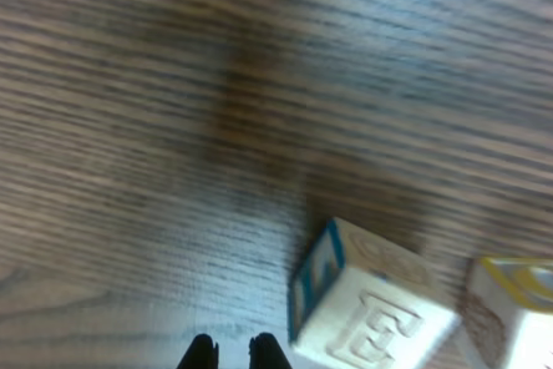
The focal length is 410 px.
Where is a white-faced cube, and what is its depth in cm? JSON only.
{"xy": [374, 317], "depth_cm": 9.6}
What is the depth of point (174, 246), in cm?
13.0
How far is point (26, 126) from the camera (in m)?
0.121
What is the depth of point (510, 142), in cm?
10.6
